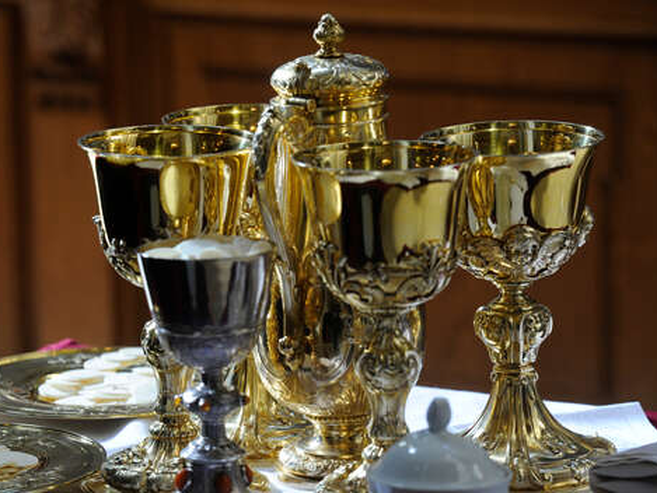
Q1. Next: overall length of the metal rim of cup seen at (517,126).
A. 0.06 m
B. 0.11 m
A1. B.

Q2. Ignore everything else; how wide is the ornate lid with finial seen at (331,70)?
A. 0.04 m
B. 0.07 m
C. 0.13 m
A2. B.

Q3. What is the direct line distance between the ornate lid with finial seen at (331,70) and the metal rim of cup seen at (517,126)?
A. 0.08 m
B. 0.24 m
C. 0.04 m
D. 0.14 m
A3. D.

